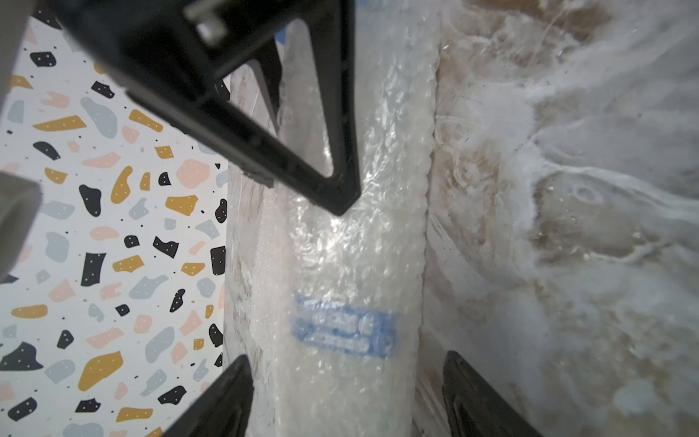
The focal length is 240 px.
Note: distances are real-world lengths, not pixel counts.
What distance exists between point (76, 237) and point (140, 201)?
0.098m

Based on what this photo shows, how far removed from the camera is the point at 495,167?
11.5 centimetres

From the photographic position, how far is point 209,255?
1.648 feet

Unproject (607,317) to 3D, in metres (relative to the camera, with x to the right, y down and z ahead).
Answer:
(0.092, 0.029, 0.085)

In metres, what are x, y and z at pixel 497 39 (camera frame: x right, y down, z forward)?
(0.073, -0.085, 0.118)

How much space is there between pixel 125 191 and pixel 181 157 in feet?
0.356

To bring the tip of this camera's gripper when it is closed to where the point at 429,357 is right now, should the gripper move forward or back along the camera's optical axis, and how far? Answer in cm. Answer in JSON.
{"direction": "forward", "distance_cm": 4.1}

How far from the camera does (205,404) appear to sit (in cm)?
7.0

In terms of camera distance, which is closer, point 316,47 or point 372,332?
point 316,47

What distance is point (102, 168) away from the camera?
41.3 cm

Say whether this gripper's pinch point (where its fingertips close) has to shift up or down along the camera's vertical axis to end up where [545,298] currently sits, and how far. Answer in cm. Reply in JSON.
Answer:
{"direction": "up", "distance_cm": 2.4}

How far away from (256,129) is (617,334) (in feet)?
0.439

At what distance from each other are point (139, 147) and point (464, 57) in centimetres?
54.2

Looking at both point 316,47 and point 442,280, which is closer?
point 316,47

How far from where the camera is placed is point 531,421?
0.100 meters

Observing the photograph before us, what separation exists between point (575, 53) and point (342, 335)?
0.143 m

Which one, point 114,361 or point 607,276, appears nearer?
point 607,276

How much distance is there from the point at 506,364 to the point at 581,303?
0.039 m

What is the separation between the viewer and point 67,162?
38.9cm

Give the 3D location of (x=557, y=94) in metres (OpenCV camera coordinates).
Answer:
(0.086, -0.050, 0.099)

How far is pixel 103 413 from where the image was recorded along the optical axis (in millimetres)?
392

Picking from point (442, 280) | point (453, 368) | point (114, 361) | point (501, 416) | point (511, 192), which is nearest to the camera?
point (501, 416)

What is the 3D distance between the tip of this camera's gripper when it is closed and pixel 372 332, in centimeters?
2.1

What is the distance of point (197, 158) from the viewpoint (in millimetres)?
500

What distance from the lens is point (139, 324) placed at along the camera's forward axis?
0.430m

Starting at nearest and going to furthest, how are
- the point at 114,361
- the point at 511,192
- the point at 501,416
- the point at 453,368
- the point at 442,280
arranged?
the point at 501,416
the point at 453,368
the point at 511,192
the point at 442,280
the point at 114,361

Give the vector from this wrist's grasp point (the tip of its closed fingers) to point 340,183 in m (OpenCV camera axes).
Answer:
(-0.002, -0.066, 0.001)
